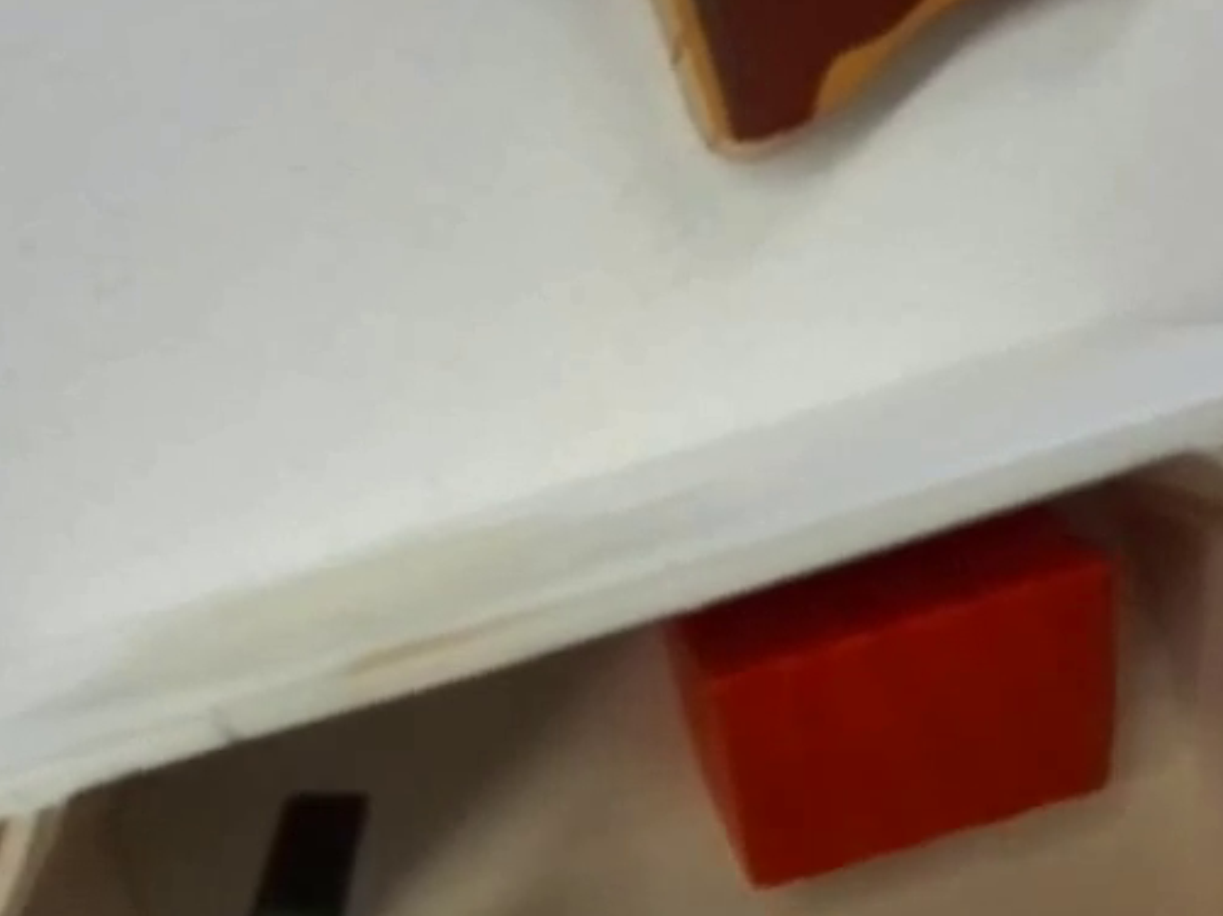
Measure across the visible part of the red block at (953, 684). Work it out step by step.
Actual size ≈ 4.2 cm
Edge pixels: (703, 762), (1117, 634)
Size in pixels = √((1117 - 703)² + (762 - 634)²) = 433 px
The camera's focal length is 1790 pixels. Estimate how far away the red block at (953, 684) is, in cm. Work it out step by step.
Distance = focal length × actual size / size in pixels = 1790 × 4.2 / 433 = 17.4 cm
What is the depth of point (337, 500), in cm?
20.3
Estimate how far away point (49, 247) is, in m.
0.196
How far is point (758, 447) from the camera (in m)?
0.195
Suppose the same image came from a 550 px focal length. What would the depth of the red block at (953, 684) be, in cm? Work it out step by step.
Distance = focal length × actual size / size in pixels = 550 × 4.2 / 433 = 5.3 cm
